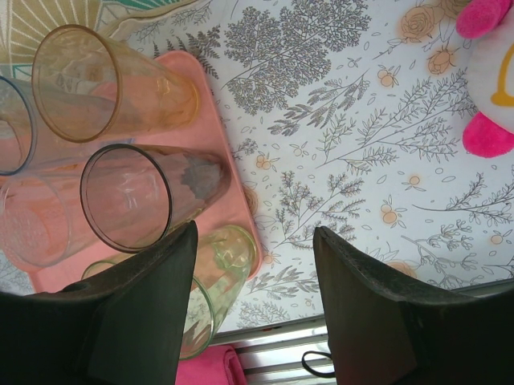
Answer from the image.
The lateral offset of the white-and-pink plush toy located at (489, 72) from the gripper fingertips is 16.6 cm to the right.
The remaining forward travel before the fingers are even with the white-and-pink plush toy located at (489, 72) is 12.8 cm.
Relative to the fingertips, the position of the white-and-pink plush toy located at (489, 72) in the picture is higher.
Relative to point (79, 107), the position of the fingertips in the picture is lower.
